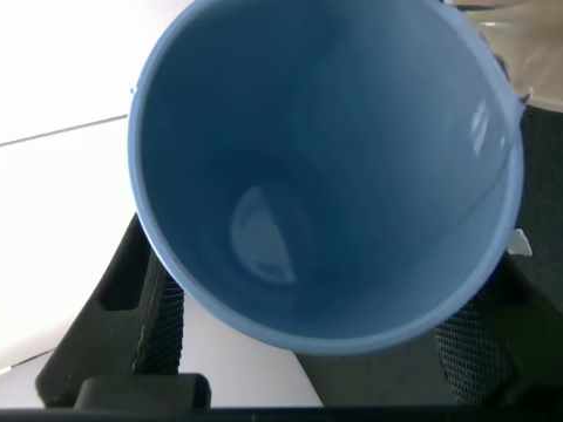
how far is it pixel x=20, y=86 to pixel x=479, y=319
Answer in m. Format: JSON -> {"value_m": 0.445}
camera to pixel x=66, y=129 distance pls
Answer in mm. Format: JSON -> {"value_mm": 413}
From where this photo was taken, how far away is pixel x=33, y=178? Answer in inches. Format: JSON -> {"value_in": 17.3}
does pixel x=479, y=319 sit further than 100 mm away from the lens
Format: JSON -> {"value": false}
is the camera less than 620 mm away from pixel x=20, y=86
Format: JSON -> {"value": true}
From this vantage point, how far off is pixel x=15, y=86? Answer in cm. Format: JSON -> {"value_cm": 36.6}
